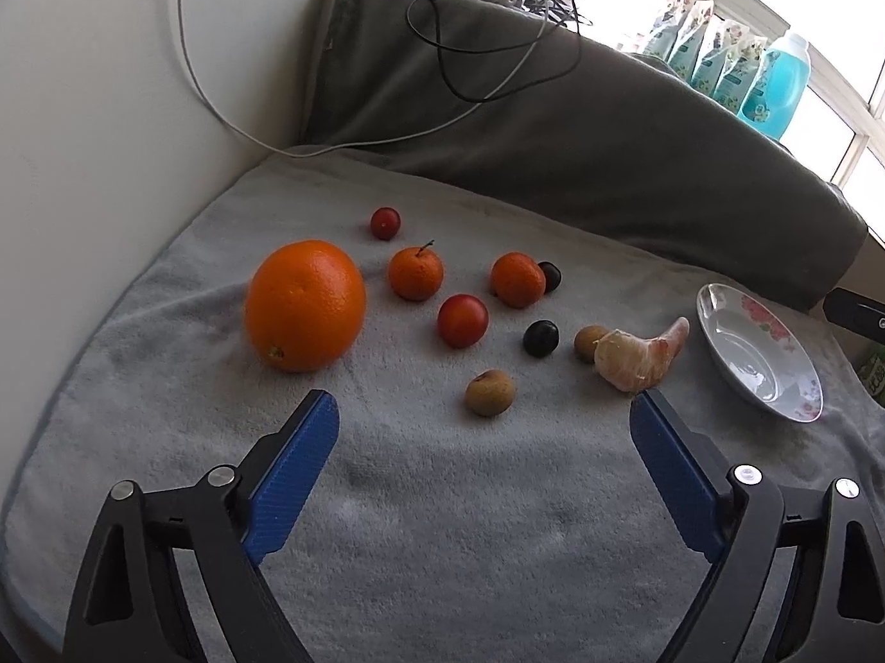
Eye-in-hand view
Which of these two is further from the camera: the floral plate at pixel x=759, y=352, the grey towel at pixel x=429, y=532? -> The floral plate
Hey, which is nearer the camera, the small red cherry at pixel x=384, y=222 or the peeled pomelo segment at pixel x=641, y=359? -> The peeled pomelo segment
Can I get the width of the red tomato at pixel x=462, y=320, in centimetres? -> 3.3 cm
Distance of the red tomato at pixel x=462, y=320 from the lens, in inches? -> 9.4 in
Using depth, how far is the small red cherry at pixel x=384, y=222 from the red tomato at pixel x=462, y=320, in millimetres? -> 110 mm
